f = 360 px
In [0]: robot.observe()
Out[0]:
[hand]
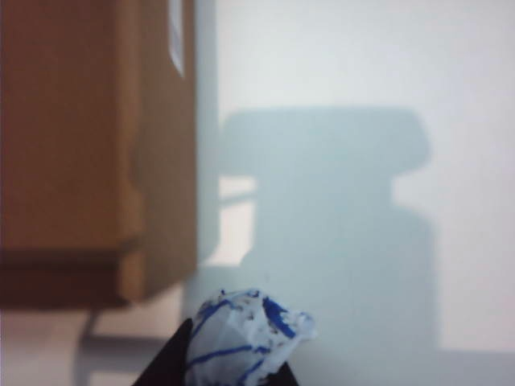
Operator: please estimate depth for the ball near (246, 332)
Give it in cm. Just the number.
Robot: 7.7
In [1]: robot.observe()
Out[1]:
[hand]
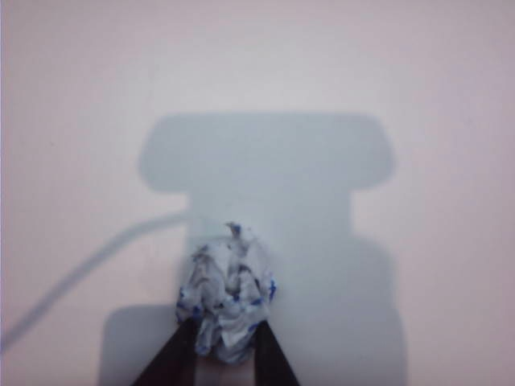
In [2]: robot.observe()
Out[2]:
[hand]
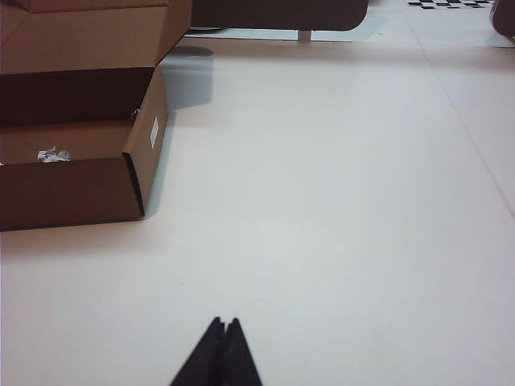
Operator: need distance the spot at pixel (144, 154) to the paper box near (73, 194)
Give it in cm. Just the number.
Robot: 6.2
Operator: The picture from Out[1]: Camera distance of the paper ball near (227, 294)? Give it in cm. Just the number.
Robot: 10.2
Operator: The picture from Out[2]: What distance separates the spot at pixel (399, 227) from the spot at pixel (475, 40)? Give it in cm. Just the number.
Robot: 54.9
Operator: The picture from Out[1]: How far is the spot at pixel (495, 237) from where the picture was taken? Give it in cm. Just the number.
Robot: 12.6
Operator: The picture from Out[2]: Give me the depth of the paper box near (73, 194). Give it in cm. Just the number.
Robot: 27.1
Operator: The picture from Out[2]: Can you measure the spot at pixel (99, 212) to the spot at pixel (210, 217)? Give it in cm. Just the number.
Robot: 8.5
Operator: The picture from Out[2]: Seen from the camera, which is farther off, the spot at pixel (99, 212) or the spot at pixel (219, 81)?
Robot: spot at pixel (219, 81)
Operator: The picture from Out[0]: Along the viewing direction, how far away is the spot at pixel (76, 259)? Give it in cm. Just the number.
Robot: 14.8
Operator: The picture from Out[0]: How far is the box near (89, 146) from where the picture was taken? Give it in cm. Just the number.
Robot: 14.9
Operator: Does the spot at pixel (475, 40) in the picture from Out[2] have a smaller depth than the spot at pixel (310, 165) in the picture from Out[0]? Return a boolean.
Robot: false
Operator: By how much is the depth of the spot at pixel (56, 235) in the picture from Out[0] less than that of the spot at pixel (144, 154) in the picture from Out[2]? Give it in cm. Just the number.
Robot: 15.3
